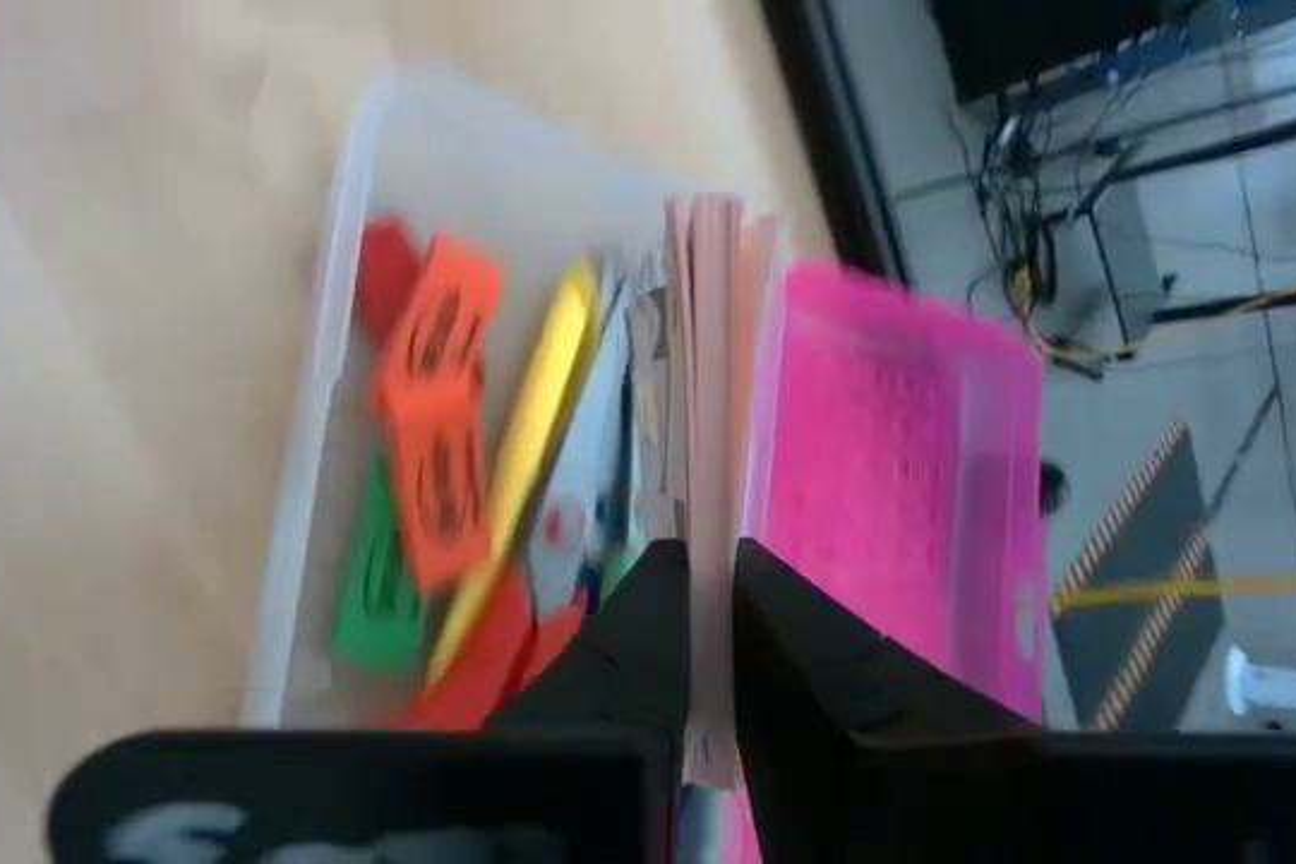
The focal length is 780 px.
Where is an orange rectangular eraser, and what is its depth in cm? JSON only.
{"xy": [435, 344], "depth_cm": 18.0}
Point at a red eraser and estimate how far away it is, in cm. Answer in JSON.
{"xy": [387, 253], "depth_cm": 18.5}
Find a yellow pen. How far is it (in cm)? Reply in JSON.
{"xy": [574, 310], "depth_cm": 21.5}
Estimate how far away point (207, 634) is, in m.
0.166
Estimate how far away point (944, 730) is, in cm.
5.7
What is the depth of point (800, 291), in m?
0.256
